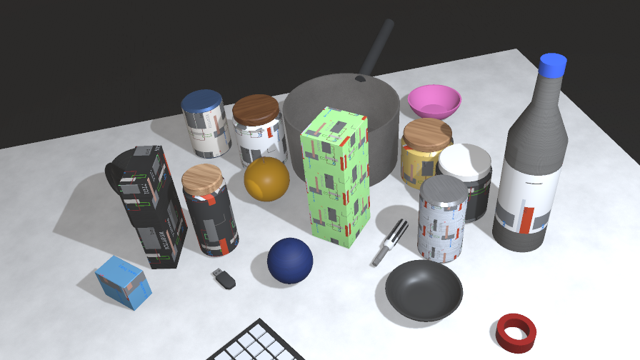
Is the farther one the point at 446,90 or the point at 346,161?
the point at 446,90

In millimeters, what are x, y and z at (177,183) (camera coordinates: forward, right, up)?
(1052, -255, -7)

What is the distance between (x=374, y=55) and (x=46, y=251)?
2.174 ft

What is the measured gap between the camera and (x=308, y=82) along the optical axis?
41.83 inches

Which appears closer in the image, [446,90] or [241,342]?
[241,342]

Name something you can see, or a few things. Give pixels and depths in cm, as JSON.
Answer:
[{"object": "box", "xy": [123, 282], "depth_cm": 81.7}, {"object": "bowl", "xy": [434, 101], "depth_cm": 117.2}, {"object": "jar", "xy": [259, 128], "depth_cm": 98.4}]

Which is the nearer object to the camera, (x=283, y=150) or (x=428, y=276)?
(x=428, y=276)

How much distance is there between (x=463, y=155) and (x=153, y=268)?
50.4 centimetres

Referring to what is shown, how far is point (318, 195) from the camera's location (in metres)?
0.86

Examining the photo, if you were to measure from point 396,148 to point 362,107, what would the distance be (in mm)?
134

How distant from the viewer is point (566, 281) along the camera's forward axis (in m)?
0.82

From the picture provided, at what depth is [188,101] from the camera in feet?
3.45

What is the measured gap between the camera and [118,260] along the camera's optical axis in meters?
0.85

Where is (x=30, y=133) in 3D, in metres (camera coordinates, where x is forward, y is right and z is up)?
(2.523, -1.245, 0.198)

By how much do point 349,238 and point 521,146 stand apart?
284 millimetres

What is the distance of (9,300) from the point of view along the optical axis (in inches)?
34.55

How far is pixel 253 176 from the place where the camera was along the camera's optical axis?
3.134ft

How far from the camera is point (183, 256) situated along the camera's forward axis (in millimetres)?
917
